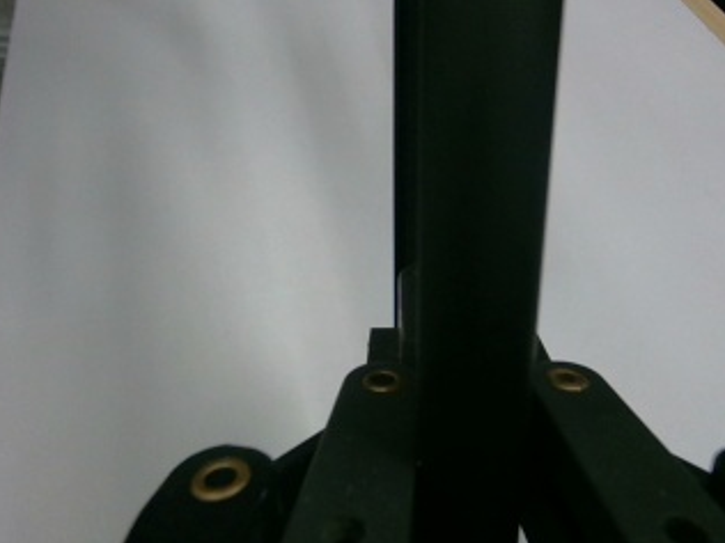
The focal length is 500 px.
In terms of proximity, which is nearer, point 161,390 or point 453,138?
point 453,138

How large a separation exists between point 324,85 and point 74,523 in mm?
221

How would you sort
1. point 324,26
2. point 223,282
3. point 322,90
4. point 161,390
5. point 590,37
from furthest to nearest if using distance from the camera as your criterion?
point 590,37
point 324,26
point 322,90
point 223,282
point 161,390

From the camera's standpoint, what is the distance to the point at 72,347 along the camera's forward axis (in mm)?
175

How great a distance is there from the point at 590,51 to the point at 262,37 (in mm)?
228

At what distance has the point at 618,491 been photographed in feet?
0.17

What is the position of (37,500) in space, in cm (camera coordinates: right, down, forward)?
(-9.2, 6.6, 14.9)

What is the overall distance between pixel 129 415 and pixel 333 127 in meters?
0.16

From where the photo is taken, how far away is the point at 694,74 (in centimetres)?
35.2

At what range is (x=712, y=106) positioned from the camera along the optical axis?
33.3 centimetres

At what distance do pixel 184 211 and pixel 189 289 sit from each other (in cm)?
3.8

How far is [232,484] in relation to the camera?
61 mm

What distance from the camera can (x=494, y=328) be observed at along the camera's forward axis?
53 mm

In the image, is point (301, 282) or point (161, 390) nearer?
point (161, 390)

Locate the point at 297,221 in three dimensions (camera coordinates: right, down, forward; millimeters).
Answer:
(-28, -22, 218)

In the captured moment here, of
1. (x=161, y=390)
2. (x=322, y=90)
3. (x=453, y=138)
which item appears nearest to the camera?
(x=453, y=138)

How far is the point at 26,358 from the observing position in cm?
17.1

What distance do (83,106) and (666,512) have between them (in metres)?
0.26

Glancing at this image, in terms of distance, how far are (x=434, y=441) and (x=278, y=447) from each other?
0.12m

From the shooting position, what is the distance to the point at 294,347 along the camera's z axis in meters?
0.19

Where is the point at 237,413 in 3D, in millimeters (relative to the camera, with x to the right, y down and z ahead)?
(-41, 48, 170)

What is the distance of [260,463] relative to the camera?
0.06 meters

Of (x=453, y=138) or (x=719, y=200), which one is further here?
(x=719, y=200)
